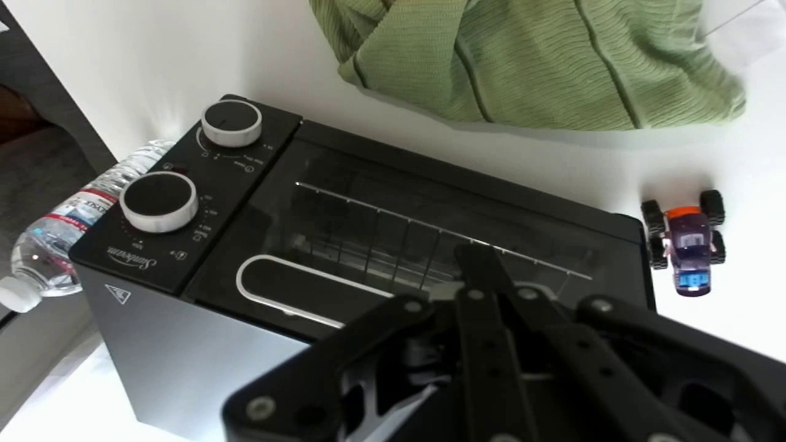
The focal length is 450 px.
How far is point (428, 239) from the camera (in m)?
0.330
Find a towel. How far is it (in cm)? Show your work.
Pixel: (582, 65)
Opposite edges: (339, 65), (721, 65)
Size in pixels = 721 − 339 = 382 px
Real size ≈ 25.7 cm
Distance = focal length × real size ÷ size in pixels = 450 × 25.7 ÷ 382 = 30.3 cm
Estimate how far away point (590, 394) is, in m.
0.083
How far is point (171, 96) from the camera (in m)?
0.428
